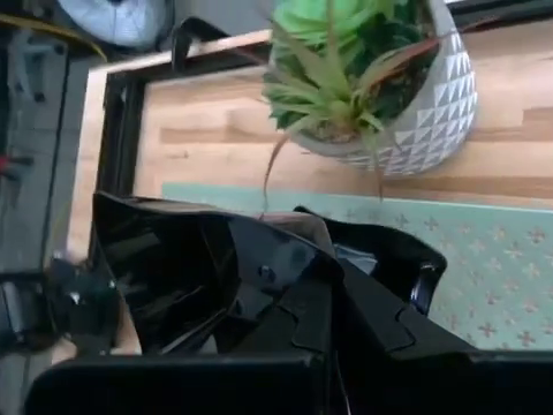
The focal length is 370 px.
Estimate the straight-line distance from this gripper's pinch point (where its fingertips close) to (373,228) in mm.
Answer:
73

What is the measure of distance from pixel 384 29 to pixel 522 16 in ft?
0.558

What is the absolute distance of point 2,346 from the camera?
479mm

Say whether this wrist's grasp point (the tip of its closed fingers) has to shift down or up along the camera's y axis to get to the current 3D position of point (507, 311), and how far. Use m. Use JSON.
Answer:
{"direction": "down", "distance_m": 0.031}

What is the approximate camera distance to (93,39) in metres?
1.726

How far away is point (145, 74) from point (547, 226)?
56.9 cm

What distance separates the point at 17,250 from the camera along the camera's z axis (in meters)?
2.879

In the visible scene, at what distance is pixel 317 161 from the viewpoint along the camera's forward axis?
1.316 ft

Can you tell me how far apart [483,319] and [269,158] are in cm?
30.6

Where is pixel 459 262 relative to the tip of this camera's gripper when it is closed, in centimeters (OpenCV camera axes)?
(7.6, 0.9, 7.6)

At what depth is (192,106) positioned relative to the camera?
523 millimetres

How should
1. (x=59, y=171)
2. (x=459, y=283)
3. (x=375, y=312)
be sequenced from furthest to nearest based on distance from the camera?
(x=59, y=171)
(x=459, y=283)
(x=375, y=312)

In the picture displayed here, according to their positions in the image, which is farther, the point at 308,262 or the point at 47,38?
the point at 47,38

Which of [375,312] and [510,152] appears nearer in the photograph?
[375,312]

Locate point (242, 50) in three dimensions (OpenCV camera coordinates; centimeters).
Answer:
(-4.1, -19.1, 45.7)

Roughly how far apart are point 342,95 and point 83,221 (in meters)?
0.596

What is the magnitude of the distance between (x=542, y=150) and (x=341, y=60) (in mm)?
186

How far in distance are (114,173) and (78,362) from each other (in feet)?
2.035

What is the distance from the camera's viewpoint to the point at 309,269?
95 mm

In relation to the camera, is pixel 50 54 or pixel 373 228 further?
pixel 50 54

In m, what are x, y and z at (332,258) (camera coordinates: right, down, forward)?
(0.015, 0.014, 0.101)

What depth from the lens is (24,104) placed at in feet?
9.899

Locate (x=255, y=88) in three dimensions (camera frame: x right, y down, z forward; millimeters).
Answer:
(-25, -145, 456)

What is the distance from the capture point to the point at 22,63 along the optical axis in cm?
285.3

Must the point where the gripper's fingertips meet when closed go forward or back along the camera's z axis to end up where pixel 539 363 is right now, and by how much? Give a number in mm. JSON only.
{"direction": "back", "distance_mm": 75}

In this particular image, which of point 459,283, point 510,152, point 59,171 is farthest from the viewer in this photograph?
point 59,171

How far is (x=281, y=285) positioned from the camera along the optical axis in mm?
111
